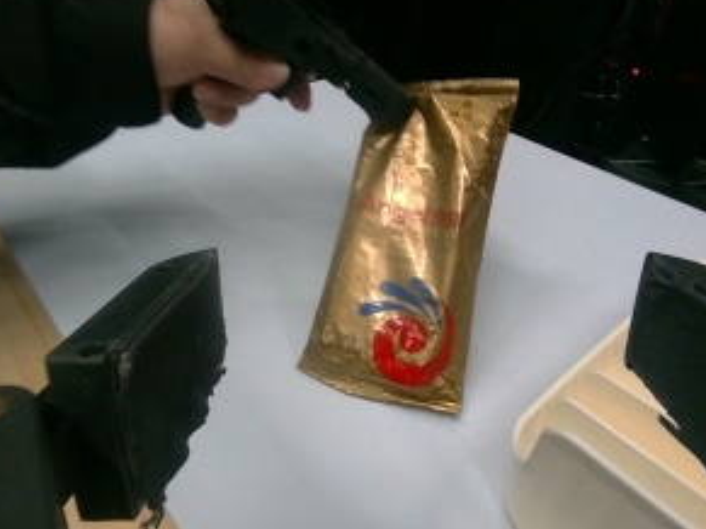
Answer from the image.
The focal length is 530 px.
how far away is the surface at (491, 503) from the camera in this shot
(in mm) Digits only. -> 251
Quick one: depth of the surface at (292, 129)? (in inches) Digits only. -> 23.3
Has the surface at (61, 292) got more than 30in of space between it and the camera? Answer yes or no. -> no
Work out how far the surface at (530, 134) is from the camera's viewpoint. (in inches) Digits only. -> 66.4
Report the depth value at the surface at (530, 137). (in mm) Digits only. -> 1692
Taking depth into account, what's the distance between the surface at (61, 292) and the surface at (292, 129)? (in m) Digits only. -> 0.312
